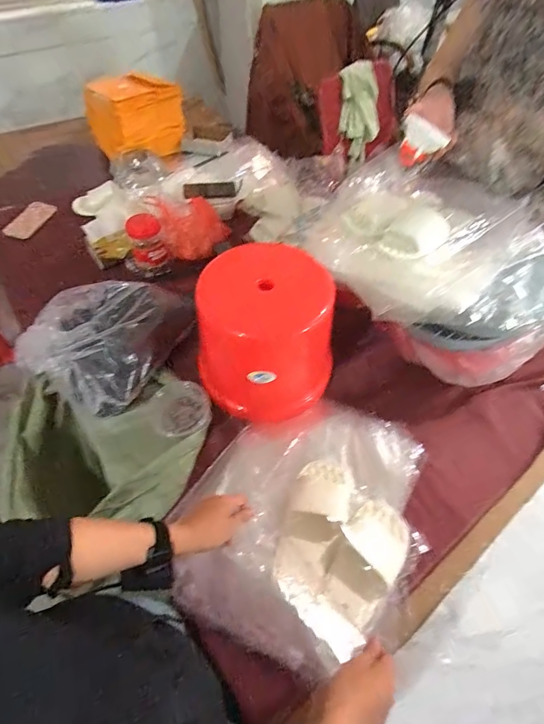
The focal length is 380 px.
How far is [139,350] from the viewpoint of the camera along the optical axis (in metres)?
0.73

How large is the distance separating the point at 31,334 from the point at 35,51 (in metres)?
1.40

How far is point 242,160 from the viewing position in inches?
53.27

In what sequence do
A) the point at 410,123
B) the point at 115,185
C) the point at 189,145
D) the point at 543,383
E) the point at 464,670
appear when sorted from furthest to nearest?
the point at 189,145
the point at 115,185
the point at 543,383
the point at 410,123
the point at 464,670

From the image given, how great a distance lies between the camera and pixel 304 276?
67.0 centimetres

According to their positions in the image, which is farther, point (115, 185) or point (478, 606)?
point (115, 185)

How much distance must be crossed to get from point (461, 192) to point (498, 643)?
840 millimetres

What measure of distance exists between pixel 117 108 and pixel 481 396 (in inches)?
49.67

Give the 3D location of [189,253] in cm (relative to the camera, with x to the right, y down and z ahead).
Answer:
(-22.9, -30.0, 103.5)

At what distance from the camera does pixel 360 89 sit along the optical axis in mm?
1351

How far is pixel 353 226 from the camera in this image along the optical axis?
0.77 meters

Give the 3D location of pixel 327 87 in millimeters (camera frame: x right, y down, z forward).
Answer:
(203, -1005, 1369)

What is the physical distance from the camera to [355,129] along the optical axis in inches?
56.51

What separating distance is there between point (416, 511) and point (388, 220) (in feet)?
1.79

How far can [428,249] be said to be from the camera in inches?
27.51

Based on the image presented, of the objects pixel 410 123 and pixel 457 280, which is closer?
pixel 457 280

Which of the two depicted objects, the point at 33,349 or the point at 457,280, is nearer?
the point at 457,280

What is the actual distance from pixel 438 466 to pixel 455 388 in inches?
6.94

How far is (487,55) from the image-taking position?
776mm

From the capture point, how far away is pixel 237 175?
4.183 ft

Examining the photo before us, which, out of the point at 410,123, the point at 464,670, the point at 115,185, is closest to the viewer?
the point at 464,670

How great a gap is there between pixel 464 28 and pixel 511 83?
0.16 m

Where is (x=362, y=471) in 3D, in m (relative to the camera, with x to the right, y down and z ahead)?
(0.171, 0.207, 0.725)
